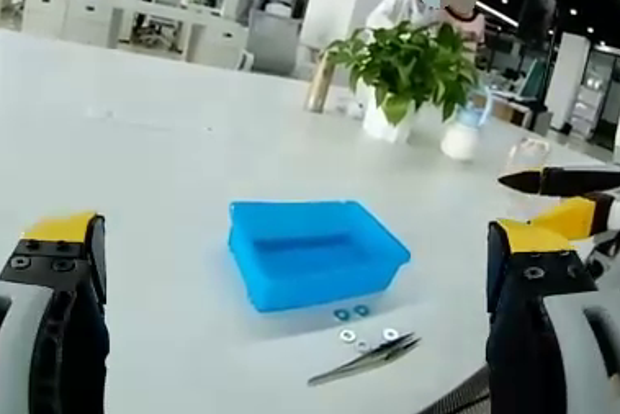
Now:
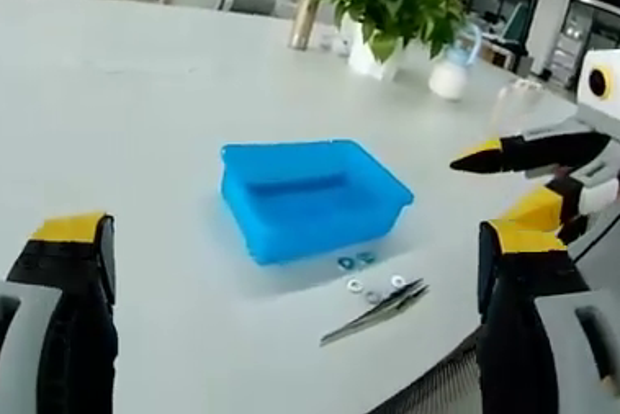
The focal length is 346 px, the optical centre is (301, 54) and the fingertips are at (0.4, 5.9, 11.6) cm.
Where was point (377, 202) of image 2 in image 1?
[376, 259]
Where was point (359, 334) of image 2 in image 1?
[349, 379]
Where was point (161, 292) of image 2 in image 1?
[163, 328]
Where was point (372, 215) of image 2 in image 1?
[370, 271]
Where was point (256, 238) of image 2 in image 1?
[257, 287]
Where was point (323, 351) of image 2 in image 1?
[312, 390]
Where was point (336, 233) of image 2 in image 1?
[334, 286]
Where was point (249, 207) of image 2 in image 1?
[253, 259]
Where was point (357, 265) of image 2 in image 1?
[352, 317]
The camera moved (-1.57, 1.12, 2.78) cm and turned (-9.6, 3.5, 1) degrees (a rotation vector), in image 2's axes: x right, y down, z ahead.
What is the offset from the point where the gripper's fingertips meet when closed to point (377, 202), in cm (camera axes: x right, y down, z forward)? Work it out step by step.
In image 1: (376, 259)
Lens distortion: too large to triangulate
Depth ~ 35.0 cm
Right of the camera ~ 8.3 cm
Down from the camera ~ 16.3 cm
Offset = (right, down, depth) - fingertips = (8.3, 16.3, 35.0) - (0.4, 5.9, 11.6) = (7.9, 10.4, 23.4) cm
Would closing now pinch that exact spot? no
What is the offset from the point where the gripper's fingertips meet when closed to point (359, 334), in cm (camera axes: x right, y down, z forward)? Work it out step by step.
In image 1: (349, 379)
Lens distortion: too large to triangulate
Depth ~ 20.2 cm
Right of the camera ~ 4.6 cm
Down from the camera ~ 22.0 cm
Offset = (right, down, depth) - fingertips = (4.6, 22.0, 20.2) - (0.4, 5.9, 11.6) = (4.2, 16.1, 8.6) cm
Would closing now pinch that exact spot? no
